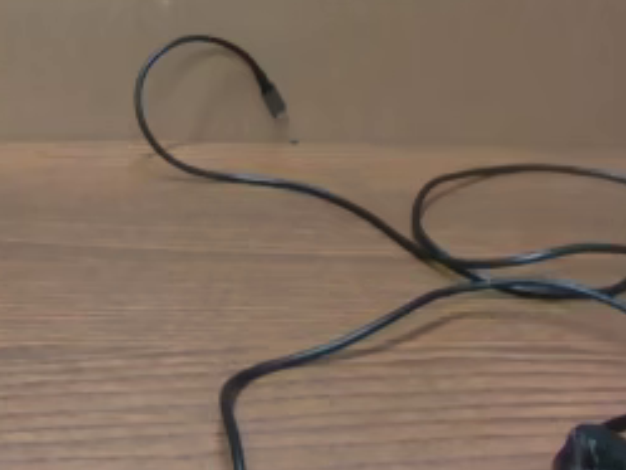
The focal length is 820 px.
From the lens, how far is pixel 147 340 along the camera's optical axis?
41.1cm

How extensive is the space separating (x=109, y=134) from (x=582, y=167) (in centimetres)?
35.8

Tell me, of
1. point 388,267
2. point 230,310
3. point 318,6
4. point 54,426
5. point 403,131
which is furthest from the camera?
point 403,131

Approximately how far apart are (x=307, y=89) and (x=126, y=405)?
13.11 inches

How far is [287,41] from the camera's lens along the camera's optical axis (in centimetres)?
60.9

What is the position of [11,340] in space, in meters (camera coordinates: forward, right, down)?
(0.396, -0.151, 0.054)

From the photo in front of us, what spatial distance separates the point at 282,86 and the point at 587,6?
0.230 meters

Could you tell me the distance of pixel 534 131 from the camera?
0.681m

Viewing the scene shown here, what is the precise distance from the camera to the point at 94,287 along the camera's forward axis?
1.466ft

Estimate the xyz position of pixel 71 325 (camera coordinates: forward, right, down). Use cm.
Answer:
(41.5, -12.5, 4.8)

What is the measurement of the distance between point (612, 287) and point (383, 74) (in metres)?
0.231

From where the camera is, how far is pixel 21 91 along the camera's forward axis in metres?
0.590

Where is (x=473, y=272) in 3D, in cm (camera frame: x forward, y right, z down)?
(50.3, 9.0, 2.1)

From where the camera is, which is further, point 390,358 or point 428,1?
point 428,1

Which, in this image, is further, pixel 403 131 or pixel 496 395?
pixel 403 131

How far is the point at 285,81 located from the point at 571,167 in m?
0.221

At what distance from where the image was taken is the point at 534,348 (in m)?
0.445

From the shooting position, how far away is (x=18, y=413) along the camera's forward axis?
0.355 metres

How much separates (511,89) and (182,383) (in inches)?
15.33

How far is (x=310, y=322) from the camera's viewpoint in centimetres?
44.1

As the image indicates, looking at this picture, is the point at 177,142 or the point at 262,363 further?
the point at 177,142

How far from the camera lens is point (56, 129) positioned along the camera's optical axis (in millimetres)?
610

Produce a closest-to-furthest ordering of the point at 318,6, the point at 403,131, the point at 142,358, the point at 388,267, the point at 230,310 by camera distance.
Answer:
the point at 142,358 → the point at 230,310 → the point at 388,267 → the point at 318,6 → the point at 403,131
